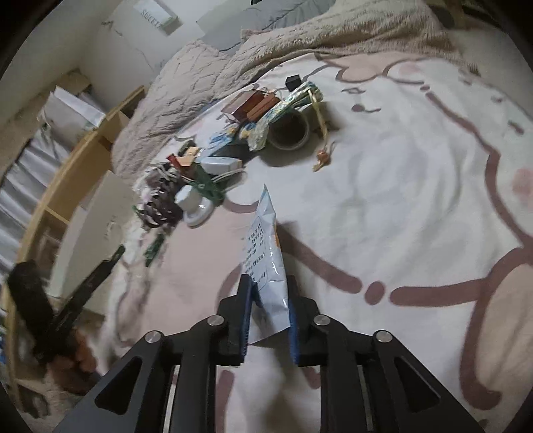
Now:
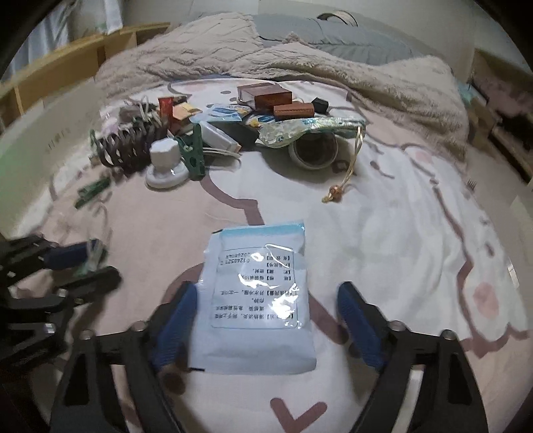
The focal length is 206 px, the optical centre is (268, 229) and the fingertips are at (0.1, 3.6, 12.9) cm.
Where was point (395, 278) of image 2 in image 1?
[402, 210]
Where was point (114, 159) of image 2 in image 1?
[157, 220]
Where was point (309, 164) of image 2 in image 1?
[294, 144]
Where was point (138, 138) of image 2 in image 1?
[165, 196]
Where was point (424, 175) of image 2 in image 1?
[413, 87]
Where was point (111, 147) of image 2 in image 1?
[150, 212]
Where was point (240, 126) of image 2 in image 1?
[233, 145]
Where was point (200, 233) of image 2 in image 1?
[232, 244]
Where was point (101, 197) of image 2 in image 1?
[161, 250]
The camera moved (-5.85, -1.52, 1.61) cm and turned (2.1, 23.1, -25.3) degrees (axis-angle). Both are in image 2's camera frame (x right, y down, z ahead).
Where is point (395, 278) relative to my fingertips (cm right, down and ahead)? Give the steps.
Match in image 1: (402, 210)
Lens distortion: noticeable, but triangulation still works here
Without the rotation = (402, 210) rotated by (-2.1, -23.1, 25.3) degrees = (301, 254)
Disparity in x = 301 - 395 = -94 px
Pixels from centre = 301 - 268 = 33 px
Depth = (focal length * move right - pixels from centre * move ahead) / disparity = (206 * (-5.85) - 33 * 1.61) / (-94) = (-1205.1 - 53.13) / (-94) = -1258.23 / (-94) = 13.4 cm
Right of the camera ~ 9.9 cm
Down from the camera ~ 3.8 cm
From the fingertips = (right, down, depth) - fingertips = (9.9, 3.8, 13.4) - (0.1, 3.6, 12.9) = (9.8, 0.2, 0.5) cm
Between the fingers? no
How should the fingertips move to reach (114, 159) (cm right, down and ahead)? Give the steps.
Match in image 1: (157, 220)
Lens distortion: too large to triangulate
Depth ~ 17.2 cm
Right of the camera ~ -17.1 cm
Down from the camera ~ -7.8 cm
From the fingertips = (right, down, depth) - fingertips = (-17.1, -7.8, 17.2) - (0.1, 3.6, 12.9) = (-17.2, -11.4, 4.3) cm
Between the fingers? no
